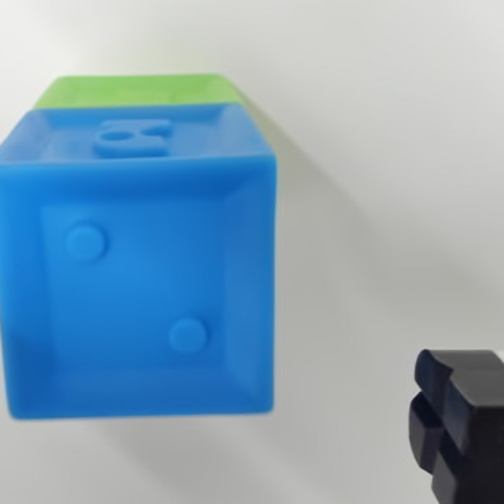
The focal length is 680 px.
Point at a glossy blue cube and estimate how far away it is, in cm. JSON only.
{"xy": [133, 215], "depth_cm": 12.6}
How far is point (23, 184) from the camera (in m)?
0.12
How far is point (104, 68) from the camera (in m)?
0.22
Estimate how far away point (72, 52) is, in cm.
22.2
